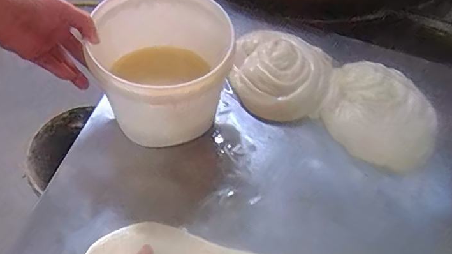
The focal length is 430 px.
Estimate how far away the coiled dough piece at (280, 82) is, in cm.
68.3
